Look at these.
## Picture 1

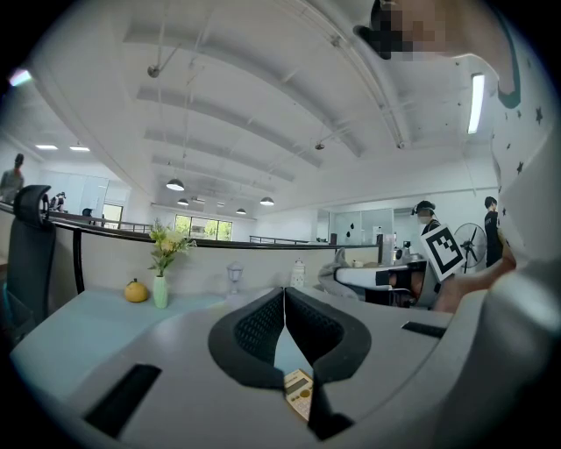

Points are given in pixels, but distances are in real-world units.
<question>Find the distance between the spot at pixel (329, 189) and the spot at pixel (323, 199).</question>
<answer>0.38 meters</answer>
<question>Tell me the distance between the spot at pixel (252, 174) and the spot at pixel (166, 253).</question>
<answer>5.04 meters</answer>
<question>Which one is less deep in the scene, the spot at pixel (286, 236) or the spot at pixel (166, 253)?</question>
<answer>the spot at pixel (166, 253)</answer>
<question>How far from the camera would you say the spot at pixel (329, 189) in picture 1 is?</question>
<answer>4.18 meters</answer>
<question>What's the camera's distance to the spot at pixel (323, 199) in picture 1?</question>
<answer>4.31 meters</answer>
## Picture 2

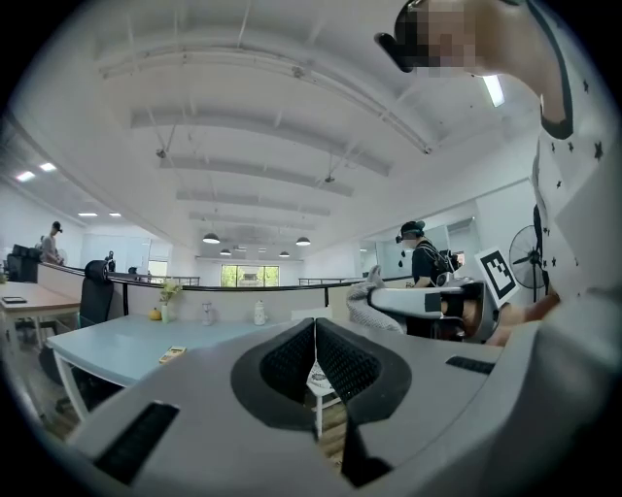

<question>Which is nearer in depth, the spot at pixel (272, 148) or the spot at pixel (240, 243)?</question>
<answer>the spot at pixel (272, 148)</answer>
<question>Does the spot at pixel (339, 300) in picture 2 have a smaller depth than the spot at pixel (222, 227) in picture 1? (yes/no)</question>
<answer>yes</answer>
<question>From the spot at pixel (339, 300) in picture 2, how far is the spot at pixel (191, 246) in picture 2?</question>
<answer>6.26 meters</answer>
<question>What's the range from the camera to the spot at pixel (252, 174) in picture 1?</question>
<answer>4.95 meters</answer>
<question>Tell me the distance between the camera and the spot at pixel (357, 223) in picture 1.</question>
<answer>4.82 meters</answer>
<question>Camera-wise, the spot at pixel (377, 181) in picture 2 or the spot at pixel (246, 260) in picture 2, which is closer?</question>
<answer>the spot at pixel (377, 181) in picture 2</answer>
